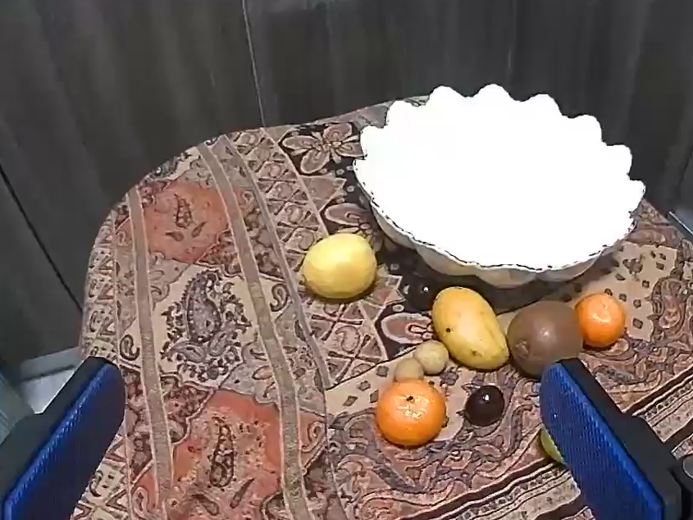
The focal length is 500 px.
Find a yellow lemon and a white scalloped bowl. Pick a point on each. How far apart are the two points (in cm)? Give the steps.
Yellow lemon: at (339, 266), depth: about 41.1 cm
White scalloped bowl: at (503, 186), depth: about 53.0 cm
Gap in the image plane: about 19.6 cm
Depth gap = 53.0 - 41.1 = 11.9 cm
Distance = sqrt(gap in the image plane^2 + depth gap^2) = sqrt(19.6^2 + 11.9^2) = 22.9 cm
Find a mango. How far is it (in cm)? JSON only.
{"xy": [471, 327], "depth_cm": 36.7}
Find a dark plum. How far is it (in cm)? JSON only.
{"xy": [484, 405], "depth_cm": 33.0}
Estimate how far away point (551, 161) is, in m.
0.534
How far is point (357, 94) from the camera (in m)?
0.766
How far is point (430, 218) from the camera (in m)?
0.495
